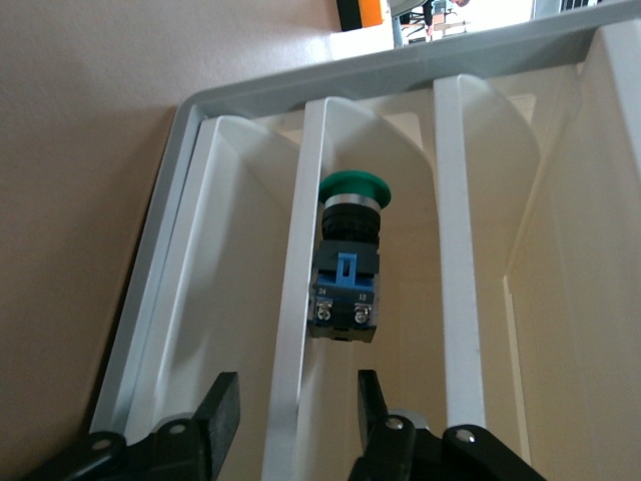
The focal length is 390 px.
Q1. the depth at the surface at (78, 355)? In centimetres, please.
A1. Approximately 16.4 cm.

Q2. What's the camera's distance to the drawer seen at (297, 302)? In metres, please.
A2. The camera is 0.170 m from the drawer seen at (297, 302).

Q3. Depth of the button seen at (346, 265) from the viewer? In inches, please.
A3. The button seen at (346, 265) sits about 6.9 in away.

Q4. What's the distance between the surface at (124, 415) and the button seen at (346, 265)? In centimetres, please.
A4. Around 11.8 cm.

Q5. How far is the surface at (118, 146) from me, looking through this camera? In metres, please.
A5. 0.187 m.

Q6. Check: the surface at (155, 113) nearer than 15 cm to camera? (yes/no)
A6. no

